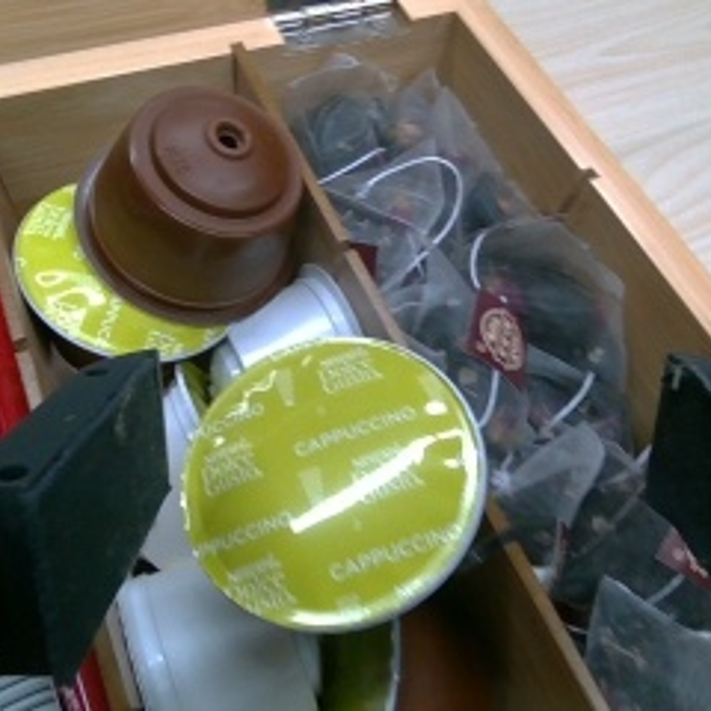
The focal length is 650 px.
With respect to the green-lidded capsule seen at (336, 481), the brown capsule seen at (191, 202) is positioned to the left in the frame.
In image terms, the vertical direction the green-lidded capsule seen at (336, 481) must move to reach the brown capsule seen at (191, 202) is up.
